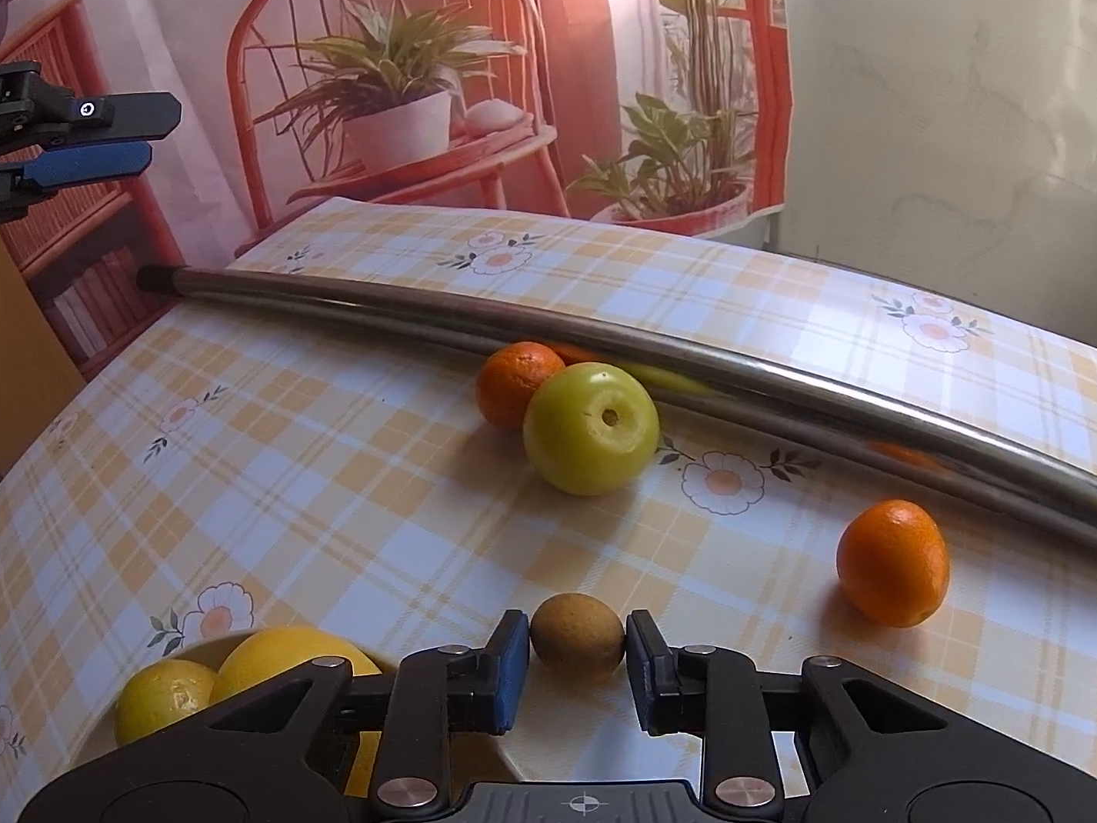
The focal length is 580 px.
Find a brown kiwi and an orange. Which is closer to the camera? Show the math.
Brown kiwi: pixel (579, 637), depth ≈ 13.3 cm
Orange: pixel (512, 387), depth ≈ 21.6 cm
Comparison: 13.3 < 21.6
Closer to the camera: brown kiwi
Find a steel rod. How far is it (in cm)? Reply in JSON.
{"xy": [758, 383], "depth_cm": 20.7}
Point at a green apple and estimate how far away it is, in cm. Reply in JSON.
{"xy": [591, 429], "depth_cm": 18.6}
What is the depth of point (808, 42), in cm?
81.4
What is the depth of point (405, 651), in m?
0.183
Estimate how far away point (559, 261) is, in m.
0.341
